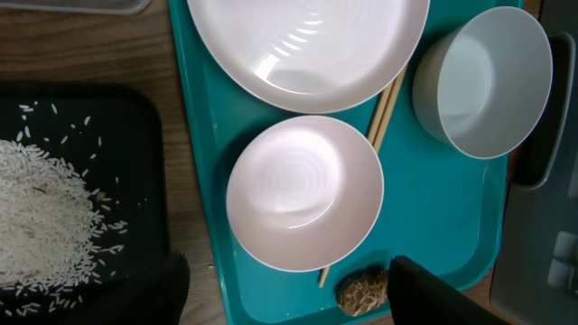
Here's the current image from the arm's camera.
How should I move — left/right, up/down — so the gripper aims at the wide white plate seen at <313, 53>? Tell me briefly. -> Go 1 inch to the right and 2 inches up.
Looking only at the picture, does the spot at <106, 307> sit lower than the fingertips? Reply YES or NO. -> YES.
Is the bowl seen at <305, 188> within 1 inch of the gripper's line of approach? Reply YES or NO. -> NO
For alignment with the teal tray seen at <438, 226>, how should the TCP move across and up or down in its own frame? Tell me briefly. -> Move 6 inches to the right and 5 inches down.
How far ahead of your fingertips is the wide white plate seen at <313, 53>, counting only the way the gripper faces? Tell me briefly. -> Roughly 7 inches ahead of the tips.
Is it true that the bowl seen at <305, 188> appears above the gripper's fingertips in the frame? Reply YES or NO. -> YES.
